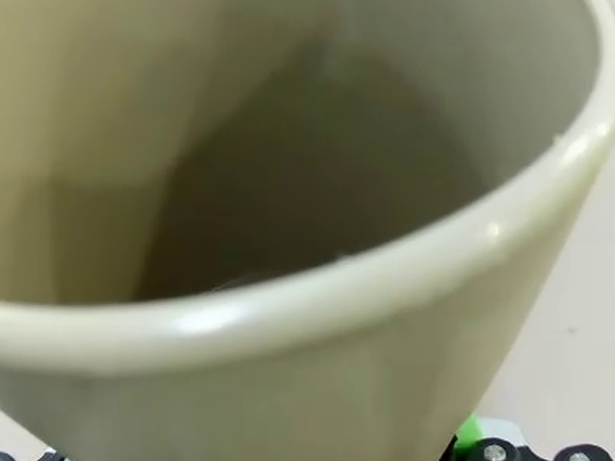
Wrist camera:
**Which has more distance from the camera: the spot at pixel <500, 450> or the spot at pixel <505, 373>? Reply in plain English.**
It would be the spot at pixel <505, 373>.

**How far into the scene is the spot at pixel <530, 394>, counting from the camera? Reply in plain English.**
7.4 inches, roughly.

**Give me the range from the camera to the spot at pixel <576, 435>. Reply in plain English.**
About 6.9 inches.

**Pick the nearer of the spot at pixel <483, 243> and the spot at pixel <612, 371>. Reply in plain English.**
The spot at pixel <483, 243>, I think.

